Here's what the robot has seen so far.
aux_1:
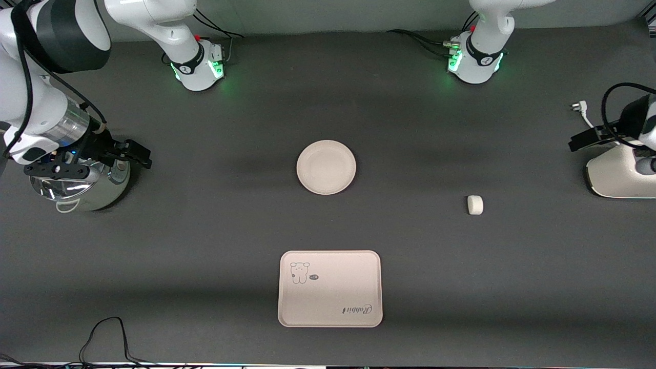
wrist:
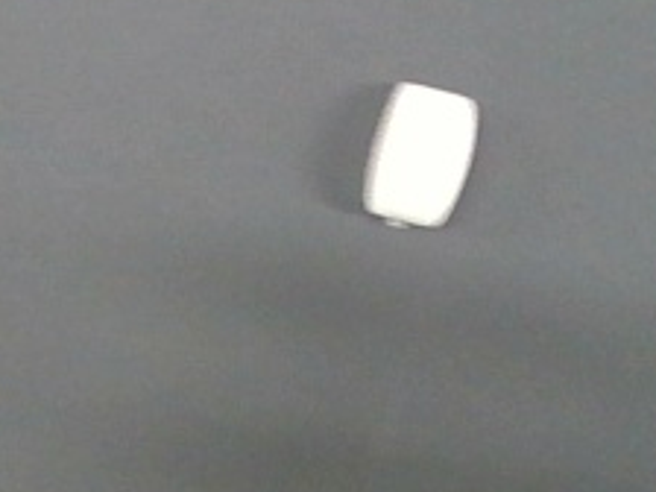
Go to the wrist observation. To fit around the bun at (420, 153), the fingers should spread 5 centimeters.
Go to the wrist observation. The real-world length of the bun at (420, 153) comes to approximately 6 centimeters.
